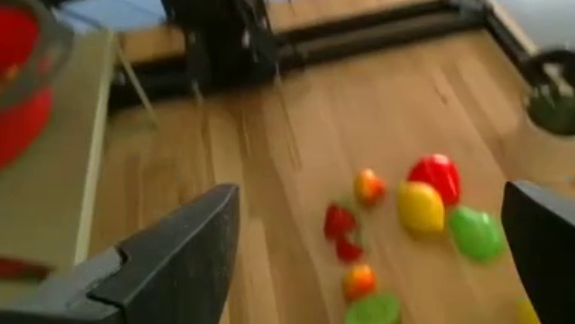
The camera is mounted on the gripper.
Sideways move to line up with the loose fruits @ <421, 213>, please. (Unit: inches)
right by 2.9
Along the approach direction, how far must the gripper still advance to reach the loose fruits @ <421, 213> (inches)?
12.3
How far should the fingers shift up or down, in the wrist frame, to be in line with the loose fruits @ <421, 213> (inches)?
down by 7.8
